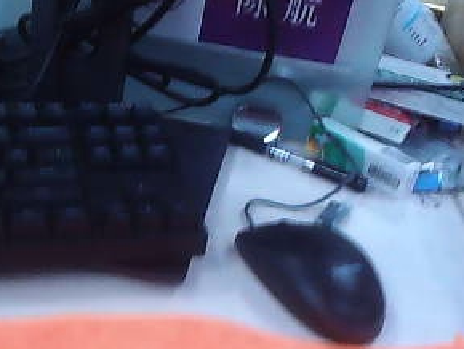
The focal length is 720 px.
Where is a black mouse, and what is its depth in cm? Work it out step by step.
Pixel: (319, 272)
Endpoints: (269, 225), (378, 333)
Apparent size = √((378 − 269)² + (333 − 225)²) = 153 px
Physical size ≈ 9.2 cm
Depth = focal length × physical size / apparent size = 720 × 9.2 / 153 = 43.3 cm
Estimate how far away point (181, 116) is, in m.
0.600
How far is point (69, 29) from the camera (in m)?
0.503
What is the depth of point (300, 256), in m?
0.426
